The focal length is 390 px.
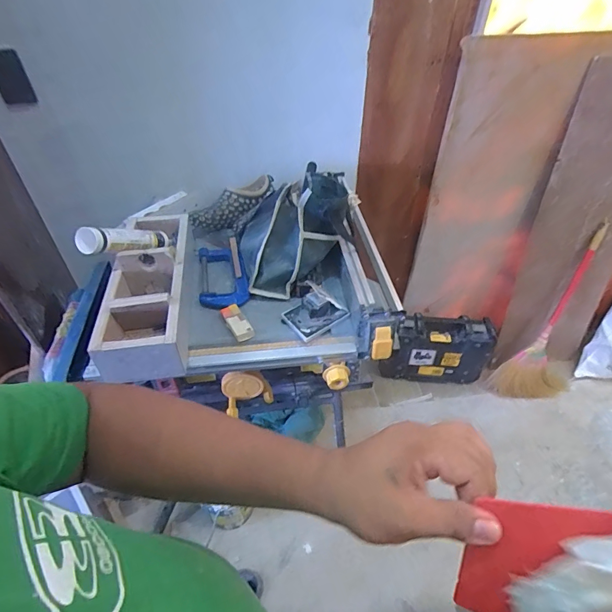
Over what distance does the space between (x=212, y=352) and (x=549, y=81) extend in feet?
3.869

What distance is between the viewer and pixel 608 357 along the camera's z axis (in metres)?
1.651

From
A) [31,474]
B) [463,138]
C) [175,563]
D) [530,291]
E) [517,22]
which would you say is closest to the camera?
[31,474]

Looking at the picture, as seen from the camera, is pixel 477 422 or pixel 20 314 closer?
pixel 20 314

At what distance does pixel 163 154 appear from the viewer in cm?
128.2

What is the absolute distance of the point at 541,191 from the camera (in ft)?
4.364

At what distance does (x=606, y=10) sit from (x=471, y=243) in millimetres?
710

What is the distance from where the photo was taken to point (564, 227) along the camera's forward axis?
141.1cm

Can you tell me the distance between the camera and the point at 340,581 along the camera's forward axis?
1.204 m

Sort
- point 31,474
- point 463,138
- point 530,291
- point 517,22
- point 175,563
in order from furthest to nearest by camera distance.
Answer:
point 530,291 → point 463,138 → point 517,22 → point 175,563 → point 31,474

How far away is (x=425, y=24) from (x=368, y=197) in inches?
19.49

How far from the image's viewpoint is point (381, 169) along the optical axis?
49.80 inches

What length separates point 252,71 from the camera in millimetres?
946

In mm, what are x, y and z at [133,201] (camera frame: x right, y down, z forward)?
(-627, -378, 1433)

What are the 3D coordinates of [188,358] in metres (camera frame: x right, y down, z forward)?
(-0.229, 0.102, 0.769)

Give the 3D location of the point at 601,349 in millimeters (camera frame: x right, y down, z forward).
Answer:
(1246, 181, 1662)

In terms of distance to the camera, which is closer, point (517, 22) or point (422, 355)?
point (517, 22)

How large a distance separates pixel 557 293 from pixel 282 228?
125.2 centimetres

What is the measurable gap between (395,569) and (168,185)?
1467 mm

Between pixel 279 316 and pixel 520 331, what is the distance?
121.3 centimetres

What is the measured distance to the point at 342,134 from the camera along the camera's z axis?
1217 millimetres

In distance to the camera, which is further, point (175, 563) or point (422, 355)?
point (422, 355)

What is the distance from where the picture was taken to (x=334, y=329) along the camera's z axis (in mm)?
804
